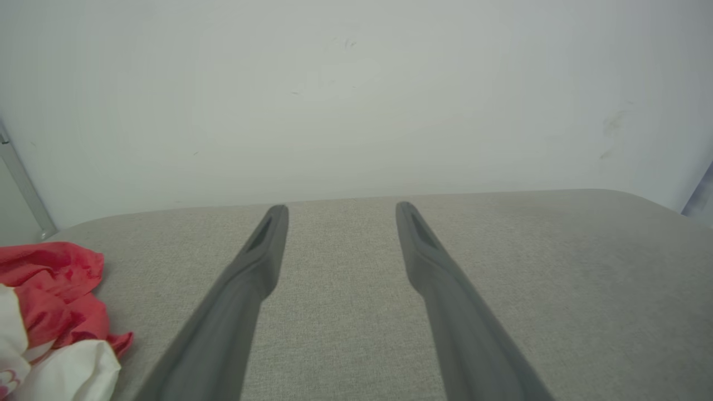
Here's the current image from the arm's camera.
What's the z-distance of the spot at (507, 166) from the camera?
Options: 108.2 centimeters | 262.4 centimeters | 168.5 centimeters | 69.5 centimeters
69.5 centimeters
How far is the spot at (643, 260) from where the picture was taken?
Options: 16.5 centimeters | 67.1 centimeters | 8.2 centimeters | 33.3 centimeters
33.3 centimeters
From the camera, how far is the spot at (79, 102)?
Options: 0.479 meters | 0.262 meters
0.479 meters
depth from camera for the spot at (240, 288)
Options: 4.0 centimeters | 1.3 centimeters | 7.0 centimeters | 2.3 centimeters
7.0 centimeters
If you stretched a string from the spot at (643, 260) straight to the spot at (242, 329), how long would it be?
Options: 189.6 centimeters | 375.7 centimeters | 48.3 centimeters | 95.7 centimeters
48.3 centimeters
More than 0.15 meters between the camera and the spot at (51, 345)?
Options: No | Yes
Yes
